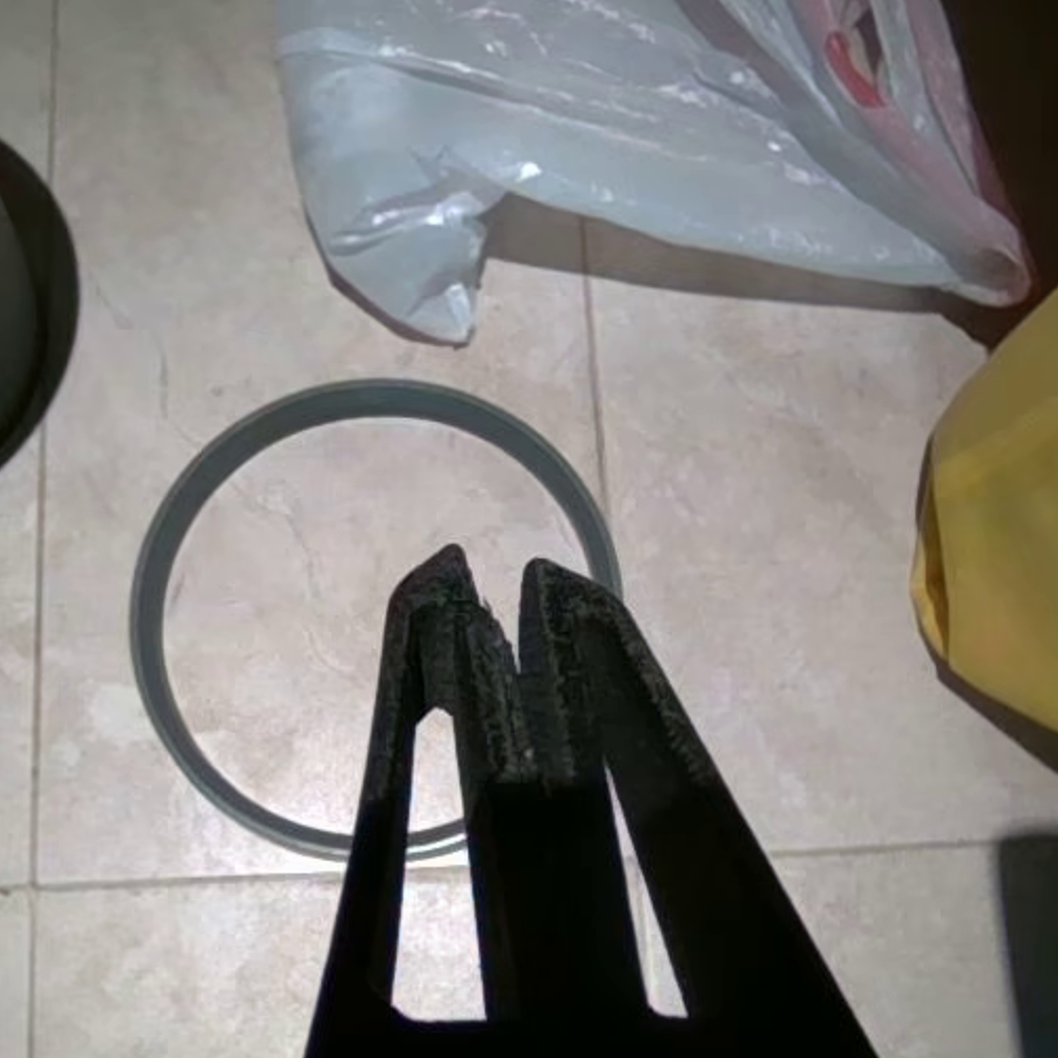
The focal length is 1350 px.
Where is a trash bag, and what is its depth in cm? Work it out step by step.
Position in the image: (687, 74)
Endpoints: (290, 122), (960, 76)
Span in pixels = √((960 − 290)² + (122 − 76)²) = 672 px
Actual span ≈ 34.2 cm
Distance from the camera = focal length × actual span ÷ span in pixels = 1350 × 34.2 ÷ 672 = 68.7 cm
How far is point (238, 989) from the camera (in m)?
0.65
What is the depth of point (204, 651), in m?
0.69
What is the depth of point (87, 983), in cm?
65.5
